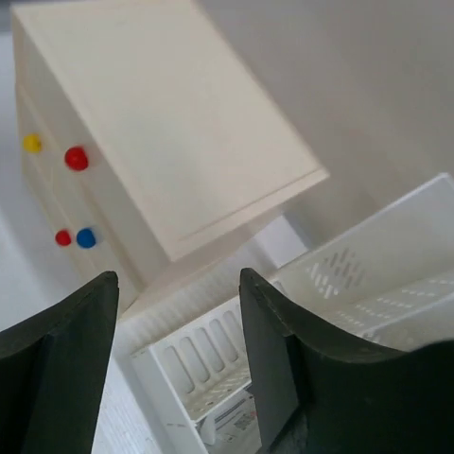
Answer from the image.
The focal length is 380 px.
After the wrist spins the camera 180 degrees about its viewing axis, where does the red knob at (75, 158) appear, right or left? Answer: right
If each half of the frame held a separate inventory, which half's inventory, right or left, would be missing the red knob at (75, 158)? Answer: right
